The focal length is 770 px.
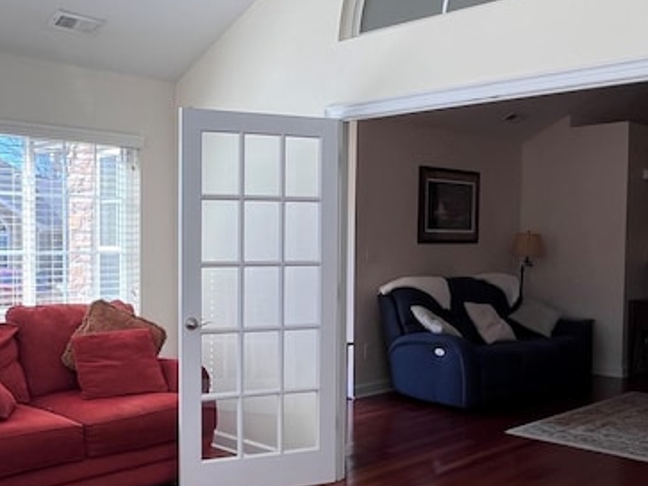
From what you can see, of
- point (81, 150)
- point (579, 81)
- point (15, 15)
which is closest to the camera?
point (579, 81)

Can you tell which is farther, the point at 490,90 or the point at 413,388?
the point at 413,388

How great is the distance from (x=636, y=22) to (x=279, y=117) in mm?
1658

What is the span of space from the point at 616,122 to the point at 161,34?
507 cm

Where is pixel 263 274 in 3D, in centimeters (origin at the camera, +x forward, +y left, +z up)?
(398, 32, -16)

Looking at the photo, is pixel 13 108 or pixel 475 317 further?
pixel 475 317

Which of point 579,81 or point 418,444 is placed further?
point 418,444

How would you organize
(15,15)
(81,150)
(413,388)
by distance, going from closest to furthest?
(15,15) → (81,150) → (413,388)

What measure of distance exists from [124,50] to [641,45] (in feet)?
9.62

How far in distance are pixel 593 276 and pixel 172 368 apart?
5.01 m

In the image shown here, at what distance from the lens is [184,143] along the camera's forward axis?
370 cm

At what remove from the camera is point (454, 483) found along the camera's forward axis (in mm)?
4218

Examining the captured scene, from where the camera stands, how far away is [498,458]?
187 inches

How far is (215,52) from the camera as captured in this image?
4.90 m

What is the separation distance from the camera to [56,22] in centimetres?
423

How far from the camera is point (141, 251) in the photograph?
201 inches

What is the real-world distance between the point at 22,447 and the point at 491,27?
110 inches

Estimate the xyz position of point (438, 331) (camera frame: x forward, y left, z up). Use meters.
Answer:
(6.24, -0.90, -0.71)

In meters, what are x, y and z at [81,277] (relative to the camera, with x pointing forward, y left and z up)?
(4.87, 1.57, -0.23)

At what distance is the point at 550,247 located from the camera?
321 inches

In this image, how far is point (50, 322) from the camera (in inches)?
165

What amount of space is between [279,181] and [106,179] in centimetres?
156

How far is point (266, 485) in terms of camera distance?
393 centimetres
